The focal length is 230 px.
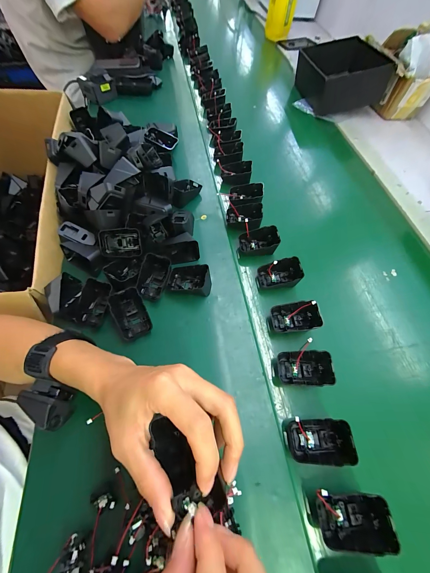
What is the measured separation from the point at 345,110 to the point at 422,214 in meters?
0.435

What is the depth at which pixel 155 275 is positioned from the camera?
0.369 meters

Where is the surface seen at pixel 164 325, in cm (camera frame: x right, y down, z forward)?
(-7.6, 5.8, 33.8)

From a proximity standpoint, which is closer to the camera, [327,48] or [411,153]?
[411,153]

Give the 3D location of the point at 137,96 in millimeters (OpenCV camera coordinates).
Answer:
(-229, -559, 663)

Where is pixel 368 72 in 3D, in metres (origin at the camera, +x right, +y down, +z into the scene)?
(0.408, -0.570, 0.600)

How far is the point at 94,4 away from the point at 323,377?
1.130 meters

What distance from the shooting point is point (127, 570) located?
0.216 meters

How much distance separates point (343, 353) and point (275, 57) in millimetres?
1307

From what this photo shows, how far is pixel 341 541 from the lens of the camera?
0.228 meters

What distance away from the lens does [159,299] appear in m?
0.352

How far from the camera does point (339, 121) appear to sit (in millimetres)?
657

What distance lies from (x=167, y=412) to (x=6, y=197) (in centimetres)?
81.7

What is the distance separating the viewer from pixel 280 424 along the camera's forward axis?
29.3 cm

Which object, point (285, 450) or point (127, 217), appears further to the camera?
point (127, 217)

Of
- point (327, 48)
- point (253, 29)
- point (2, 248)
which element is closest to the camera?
point (2, 248)

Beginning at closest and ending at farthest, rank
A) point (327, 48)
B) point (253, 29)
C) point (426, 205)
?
point (426, 205)
point (327, 48)
point (253, 29)

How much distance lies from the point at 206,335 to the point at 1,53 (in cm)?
187.8

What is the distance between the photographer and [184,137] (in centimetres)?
57.9

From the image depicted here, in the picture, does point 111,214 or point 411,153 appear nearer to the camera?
point 111,214

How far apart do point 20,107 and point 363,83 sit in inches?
34.51

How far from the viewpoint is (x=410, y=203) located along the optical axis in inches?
20.09

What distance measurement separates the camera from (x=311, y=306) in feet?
1.095
